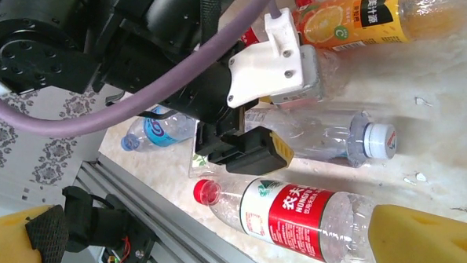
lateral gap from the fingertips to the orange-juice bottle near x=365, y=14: 14.8 centimetres right
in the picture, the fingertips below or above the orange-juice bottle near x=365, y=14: below
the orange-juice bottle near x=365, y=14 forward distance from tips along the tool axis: 24.2 centimetres
